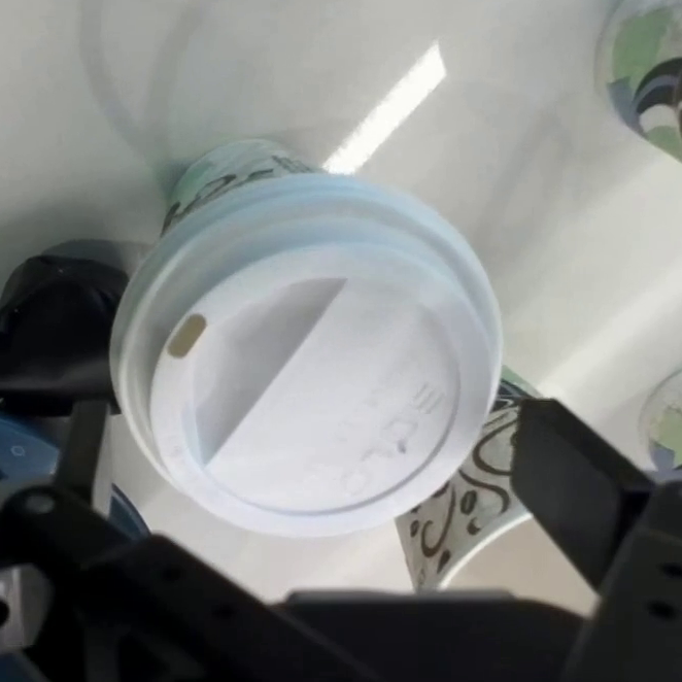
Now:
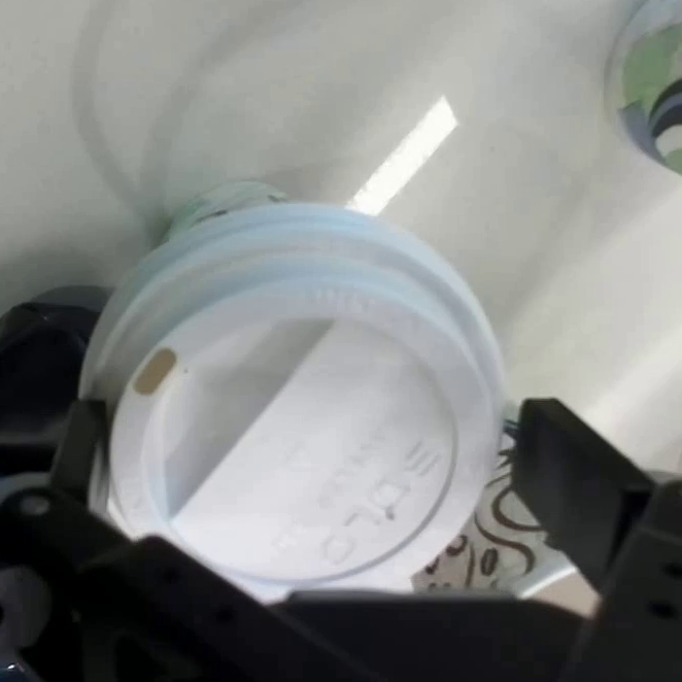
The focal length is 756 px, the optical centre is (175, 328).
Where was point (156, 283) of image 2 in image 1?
[185, 250]
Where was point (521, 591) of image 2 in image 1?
[496, 528]
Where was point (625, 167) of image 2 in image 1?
[609, 138]
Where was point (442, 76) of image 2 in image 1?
[441, 42]
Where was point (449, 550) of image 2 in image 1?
[431, 491]
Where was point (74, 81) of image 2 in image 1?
[91, 41]
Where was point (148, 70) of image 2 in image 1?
[163, 32]
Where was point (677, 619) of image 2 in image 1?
on the gripper
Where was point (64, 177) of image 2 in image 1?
[78, 135]
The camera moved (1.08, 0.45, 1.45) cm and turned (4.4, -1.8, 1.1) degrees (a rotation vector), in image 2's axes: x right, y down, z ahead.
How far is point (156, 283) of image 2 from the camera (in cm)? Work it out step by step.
Same point in image 1: (185, 250)
Lens distortion: small
With the camera's turn undone = (185, 250) rotated by (-4.4, 1.8, -1.1) degrees = (208, 308)
Parallax in x = 208 - 156 = 52 px
Pixels from centre = 208 - 175 = 33 px
Depth = (focal length * move right - pixels from centre * move ahead) / parallax = (756 * 1.08 - 33 * 1.45) / 52 = (816.48 - 47.85) / 52 = 768.63 / 52 = 14.8 cm
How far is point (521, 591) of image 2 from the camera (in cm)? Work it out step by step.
Same point in image 1: (496, 528)
Lens distortion: small
With the camera's turn undone = (496, 528) rotated by (-4.4, 1.8, -1.1) degrees = (537, 588)
Parallax in x = 537 - 521 = 16 px
Pixels from centre = 537 - 175 = 362 px
Depth = (focal length * move right - pixels from centre * move ahead) / parallax = (756 * 1.08 - 362 * 1.45) / 16 = (816.48 - 524.9) / 16 = 291.58 / 16 = 18.2 cm
